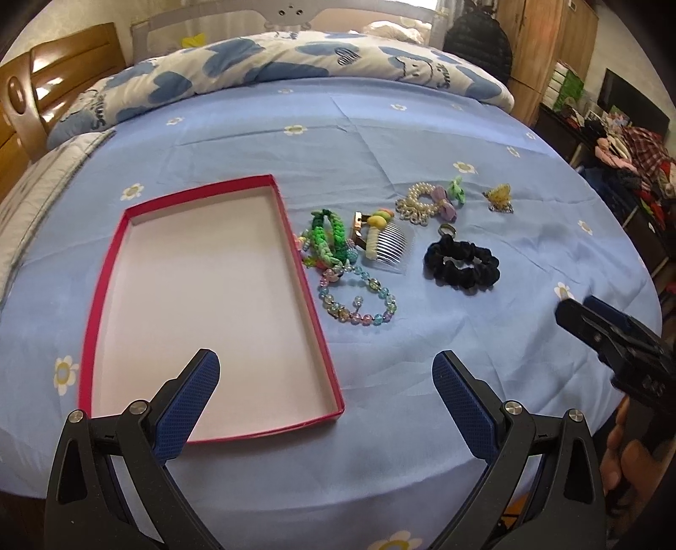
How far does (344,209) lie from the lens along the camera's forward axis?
312mm

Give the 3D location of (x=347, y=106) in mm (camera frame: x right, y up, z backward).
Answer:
(52, 423, -543)

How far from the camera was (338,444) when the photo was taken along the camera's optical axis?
15.6 cm

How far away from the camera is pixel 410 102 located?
627 mm

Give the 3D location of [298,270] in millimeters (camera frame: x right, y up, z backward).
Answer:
(-25, 7, -236)

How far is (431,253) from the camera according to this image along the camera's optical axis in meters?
0.254

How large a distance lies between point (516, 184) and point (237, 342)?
22.28 inches

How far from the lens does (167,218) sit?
0.291m

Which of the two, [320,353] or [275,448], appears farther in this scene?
[320,353]

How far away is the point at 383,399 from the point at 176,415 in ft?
0.494

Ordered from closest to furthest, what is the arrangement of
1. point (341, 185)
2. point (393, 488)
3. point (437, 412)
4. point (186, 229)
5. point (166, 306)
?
point (393, 488)
point (437, 412)
point (166, 306)
point (186, 229)
point (341, 185)

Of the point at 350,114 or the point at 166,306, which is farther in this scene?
the point at 350,114

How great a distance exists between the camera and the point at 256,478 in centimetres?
13.6

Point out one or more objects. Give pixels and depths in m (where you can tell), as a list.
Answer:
- blue bed sheet (380,139): 0.437 m
- glass-bead bracelet (359,300)
- clear comb (391,249)

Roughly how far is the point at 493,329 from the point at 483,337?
17 millimetres

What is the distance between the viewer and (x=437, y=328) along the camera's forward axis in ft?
0.708

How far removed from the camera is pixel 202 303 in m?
0.222

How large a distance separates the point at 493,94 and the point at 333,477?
1.385 m
